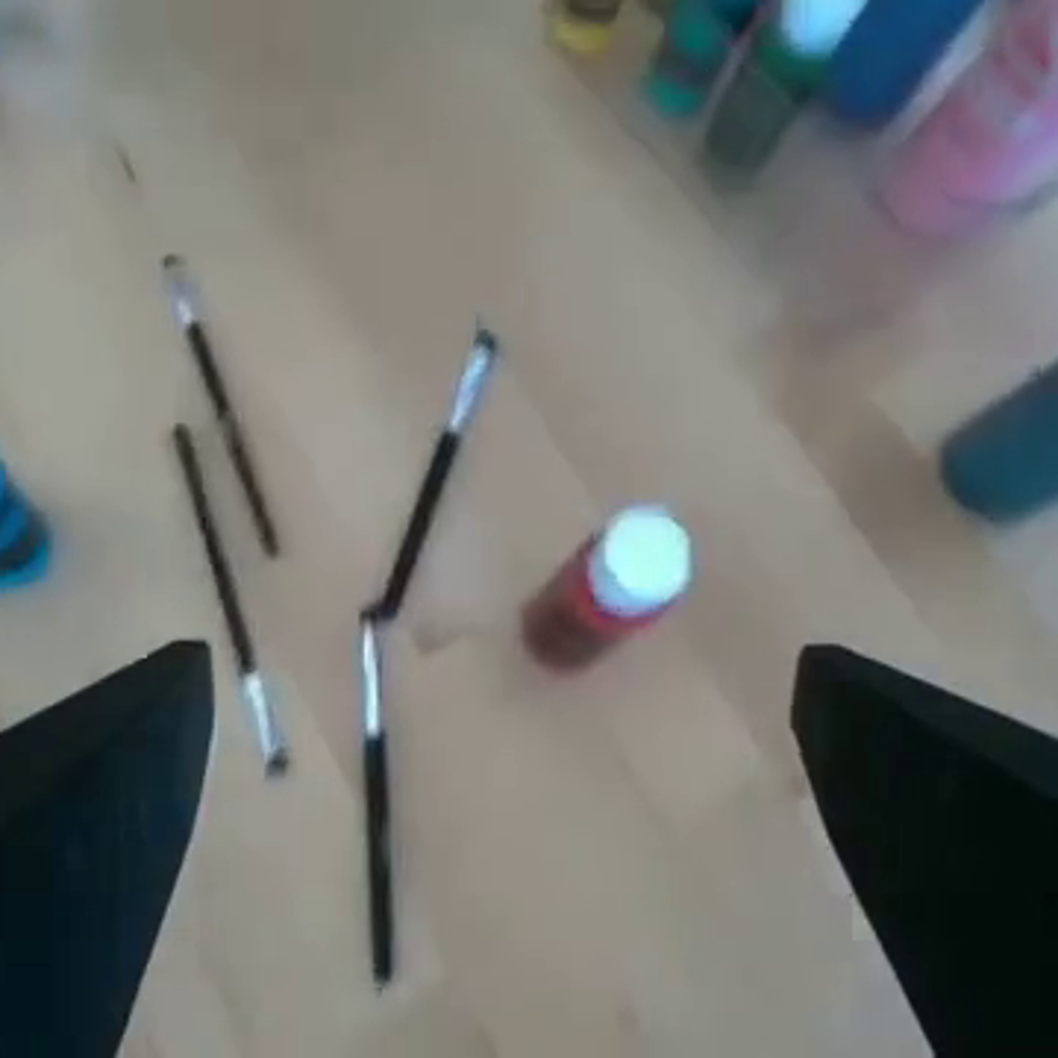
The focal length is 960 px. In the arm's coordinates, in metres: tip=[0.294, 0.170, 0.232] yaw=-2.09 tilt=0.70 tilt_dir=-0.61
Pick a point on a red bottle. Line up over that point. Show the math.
Red bottle: at (606, 589)
Where the gripper would land: (401, 804)
Offset right in the picture ≈ 0.055 m
Offset up in the picture ≈ 0.058 m
Picture right, in the arm's axes = (cos(yaw), sin(yaw)) = (cos(-2.09), sin(-2.09)) = (-0.496, -0.868)
Picture up, in the arm's axes = (-sin(yaw), cos(yaw)) = (0.868, -0.496)
Move = offset right × picture right + offset up × picture up = 0.055 × (-0.496, -0.868) + 0.058 × (0.868, -0.496) = (0.023, -0.077) m
Goal = tip + move = (0.294, 0.170) + (0.023, -0.077) = (0.317, 0.093) m
Distance to move = √(0.023² + (-0.077)²) = 0.080 m
Lined up already (within 0.02 m)? 0.080 ≥ 0.02, so no
